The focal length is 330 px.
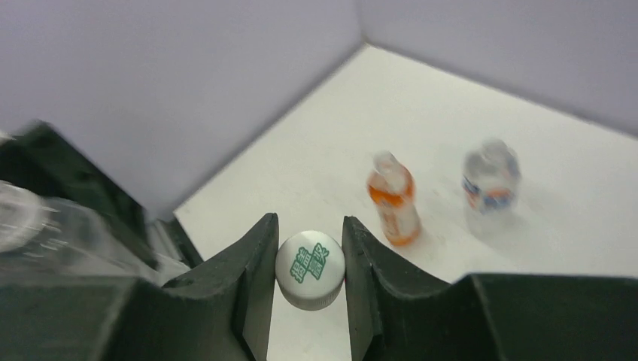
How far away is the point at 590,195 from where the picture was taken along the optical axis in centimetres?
51.9

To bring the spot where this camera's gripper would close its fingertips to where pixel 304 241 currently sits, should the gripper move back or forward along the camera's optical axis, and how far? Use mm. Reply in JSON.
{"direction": "back", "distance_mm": 21}

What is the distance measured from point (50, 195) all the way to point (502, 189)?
47.5cm

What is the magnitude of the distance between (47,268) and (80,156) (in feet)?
0.305

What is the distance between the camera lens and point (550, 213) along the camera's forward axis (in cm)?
52.4

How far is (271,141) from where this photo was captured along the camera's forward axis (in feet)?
2.749

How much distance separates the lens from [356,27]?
896mm

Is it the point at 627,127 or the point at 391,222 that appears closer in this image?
the point at 391,222

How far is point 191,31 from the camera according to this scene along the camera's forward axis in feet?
2.096

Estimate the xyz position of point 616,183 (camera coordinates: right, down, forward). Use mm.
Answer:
(480, 6, 516)

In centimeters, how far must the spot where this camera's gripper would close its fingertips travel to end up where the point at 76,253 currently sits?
13.1

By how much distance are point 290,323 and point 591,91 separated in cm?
65.4

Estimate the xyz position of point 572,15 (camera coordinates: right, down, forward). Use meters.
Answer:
(0.393, -0.252, 0.494)

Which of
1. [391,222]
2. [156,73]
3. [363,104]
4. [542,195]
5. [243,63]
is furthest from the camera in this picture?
[363,104]

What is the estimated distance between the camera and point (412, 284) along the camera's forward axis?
7.2cm

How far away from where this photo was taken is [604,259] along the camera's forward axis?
465 millimetres

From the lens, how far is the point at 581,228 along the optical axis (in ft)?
1.630

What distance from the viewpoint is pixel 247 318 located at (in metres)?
0.081

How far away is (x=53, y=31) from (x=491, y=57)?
0.788 metres

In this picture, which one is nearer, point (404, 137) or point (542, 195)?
point (542, 195)

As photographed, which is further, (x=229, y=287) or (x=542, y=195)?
(x=542, y=195)

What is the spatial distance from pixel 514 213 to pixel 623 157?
19.9 centimetres

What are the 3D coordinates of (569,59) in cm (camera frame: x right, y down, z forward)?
(42.7, -20.4, 54.5)

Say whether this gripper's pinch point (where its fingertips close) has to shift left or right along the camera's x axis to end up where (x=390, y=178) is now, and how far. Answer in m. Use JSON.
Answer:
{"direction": "right", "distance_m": 0.100}

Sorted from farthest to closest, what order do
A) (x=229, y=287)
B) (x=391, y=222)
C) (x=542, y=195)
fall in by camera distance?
(x=542, y=195) → (x=391, y=222) → (x=229, y=287)

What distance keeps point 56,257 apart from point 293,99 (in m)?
0.763

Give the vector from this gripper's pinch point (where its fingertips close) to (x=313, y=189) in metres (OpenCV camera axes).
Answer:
(-0.004, 0.003, 0.559)
